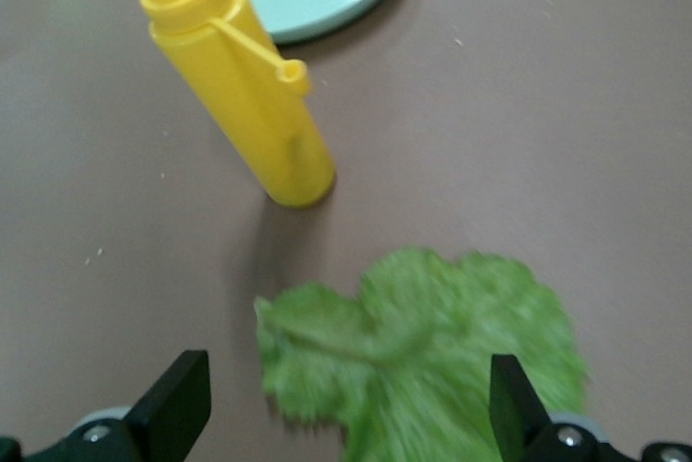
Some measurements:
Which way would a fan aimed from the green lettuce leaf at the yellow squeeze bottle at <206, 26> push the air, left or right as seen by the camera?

Left.

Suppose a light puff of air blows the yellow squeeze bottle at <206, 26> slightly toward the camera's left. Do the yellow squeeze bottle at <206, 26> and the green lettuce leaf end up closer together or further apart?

Further apart.

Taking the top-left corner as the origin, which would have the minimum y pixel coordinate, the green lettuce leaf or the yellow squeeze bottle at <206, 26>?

The yellow squeeze bottle.

